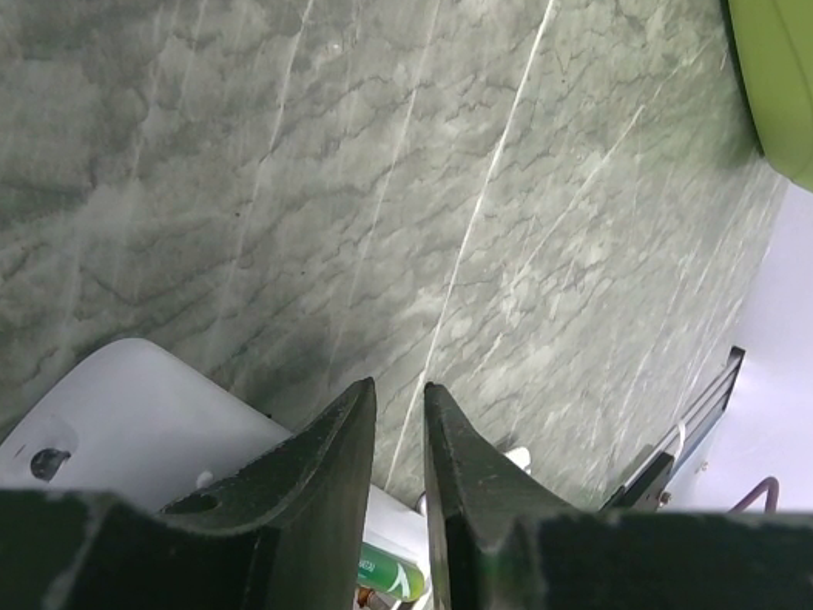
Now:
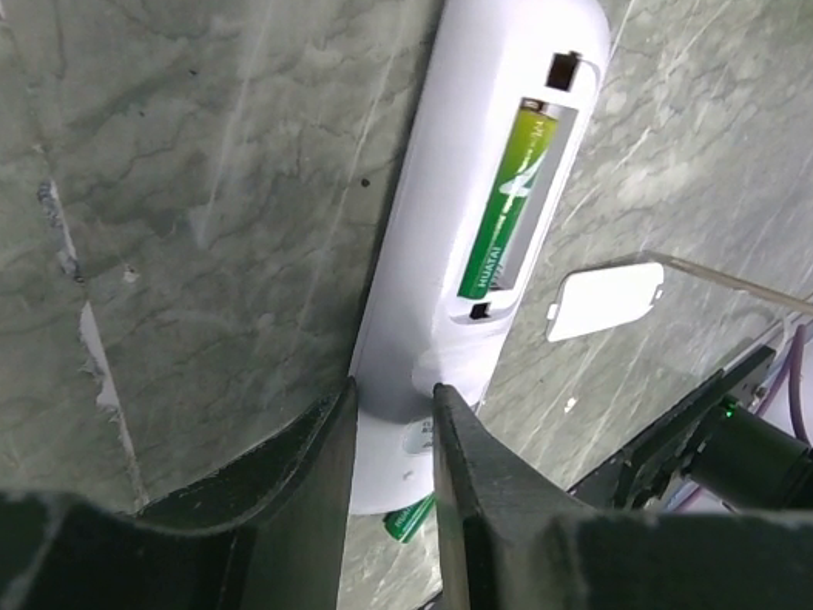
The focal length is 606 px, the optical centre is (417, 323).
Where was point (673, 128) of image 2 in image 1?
[527, 325]
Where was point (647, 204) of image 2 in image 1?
[512, 392]
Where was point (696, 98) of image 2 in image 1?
[546, 294]
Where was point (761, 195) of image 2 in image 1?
[631, 341]
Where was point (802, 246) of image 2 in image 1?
[684, 362]
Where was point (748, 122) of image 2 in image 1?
[605, 293]
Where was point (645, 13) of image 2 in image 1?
[478, 251]
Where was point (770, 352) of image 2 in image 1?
[669, 459]
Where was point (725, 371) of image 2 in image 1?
[626, 487]
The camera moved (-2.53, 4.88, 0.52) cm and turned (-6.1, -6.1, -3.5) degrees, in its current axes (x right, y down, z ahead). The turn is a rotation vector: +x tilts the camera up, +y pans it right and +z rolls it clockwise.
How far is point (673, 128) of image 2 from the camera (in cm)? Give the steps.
Match in image 1: (527, 325)
Lens distortion: small
Without the rotation = (527, 325) rotated by (6.1, 6.1, 3.5) degrees = (598, 268)
Shift in y = 268 - 128 = 140 px
Pixels from centre = 268 - 323 = -55 px
Depth = (focal length * move down - pixels from centre * move ahead) / shift = (606 * 4.88 - (-55) * 0.52) / 140 = (2957.28 - (-28.6)) / 140 = 2985.88 / 140 = 21.3 cm
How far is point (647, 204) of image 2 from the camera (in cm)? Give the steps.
Match in image 1: (512, 392)
Lens distortion: small
Without the rotation = (512, 392) rotated by (6.1, 6.1, 3.5) degrees = (576, 336)
Shift in y = 336 - 204 = 132 px
Pixels from centre = 336 - 323 = 13 px
Depth = (focal length * move down - pixels from centre * move ahead) / shift = (606 * 4.88 - 13 * 0.52) / 132 = (2957.28 - 6.76) / 132 = 2950.52 / 132 = 22.4 cm
